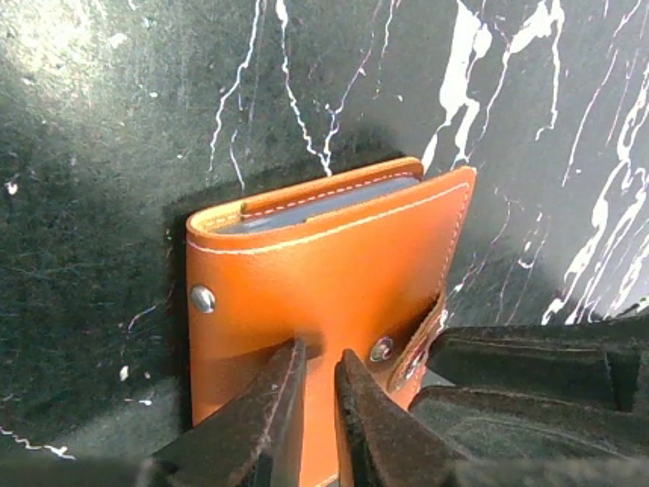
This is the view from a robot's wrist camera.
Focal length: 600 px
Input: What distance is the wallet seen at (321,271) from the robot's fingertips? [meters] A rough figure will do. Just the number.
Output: 0.03
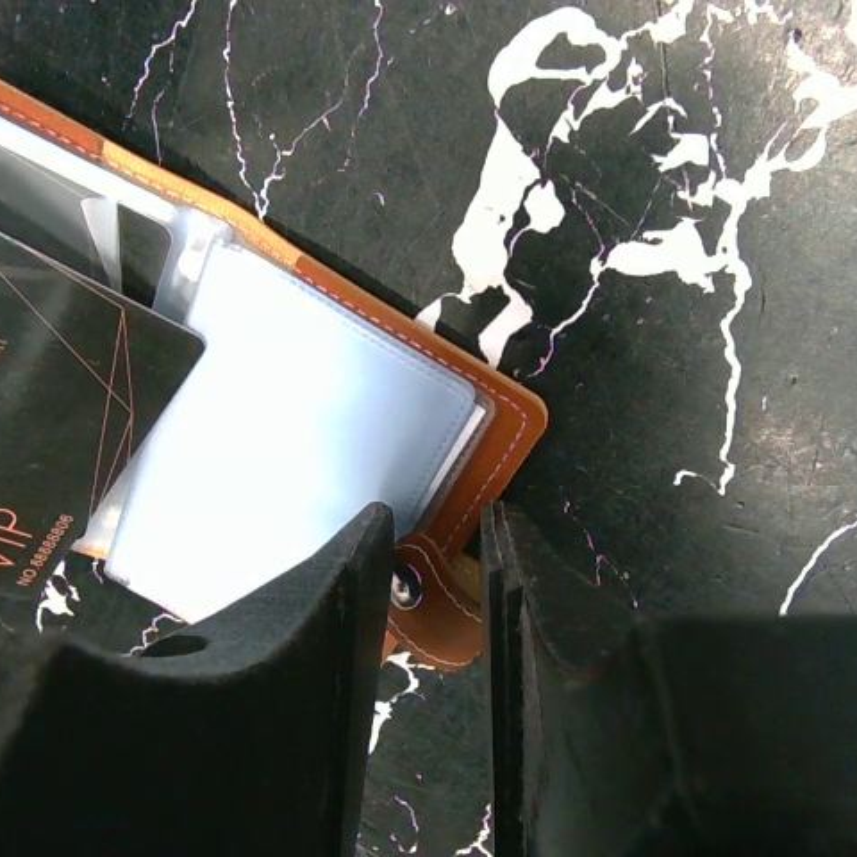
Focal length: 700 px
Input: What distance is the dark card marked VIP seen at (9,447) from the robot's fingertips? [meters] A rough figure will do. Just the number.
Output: 0.09
